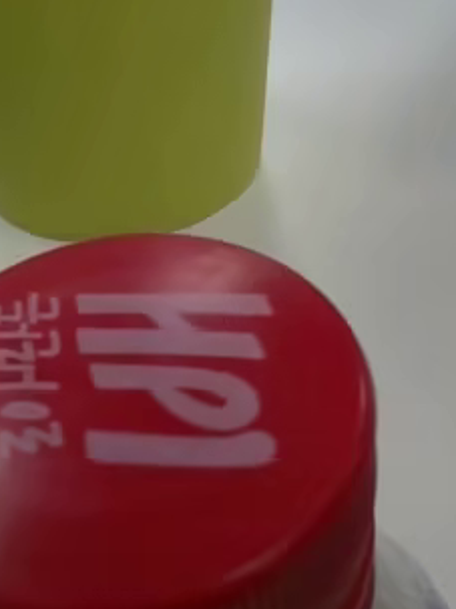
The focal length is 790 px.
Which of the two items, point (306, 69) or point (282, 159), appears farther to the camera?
point (306, 69)

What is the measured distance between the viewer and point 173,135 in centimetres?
36.6

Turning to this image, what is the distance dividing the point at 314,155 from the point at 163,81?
132 mm

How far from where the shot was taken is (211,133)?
0.38 m

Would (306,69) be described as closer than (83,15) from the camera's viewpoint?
No

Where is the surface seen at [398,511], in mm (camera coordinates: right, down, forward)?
(61, 74, 279)

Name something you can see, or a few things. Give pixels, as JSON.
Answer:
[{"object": "red cap", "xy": [129, 451]}]

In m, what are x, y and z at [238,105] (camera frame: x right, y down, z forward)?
(0.005, -0.096, 0.384)

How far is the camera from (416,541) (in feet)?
0.89

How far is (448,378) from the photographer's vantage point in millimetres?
324

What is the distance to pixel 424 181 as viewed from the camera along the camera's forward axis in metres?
0.43

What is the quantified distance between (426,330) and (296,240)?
8.5cm

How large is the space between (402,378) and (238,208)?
5.51 inches

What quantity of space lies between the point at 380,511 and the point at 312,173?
0.21 metres

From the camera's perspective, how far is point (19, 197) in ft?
1.29

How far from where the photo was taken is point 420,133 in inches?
18.15

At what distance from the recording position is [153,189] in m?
0.38
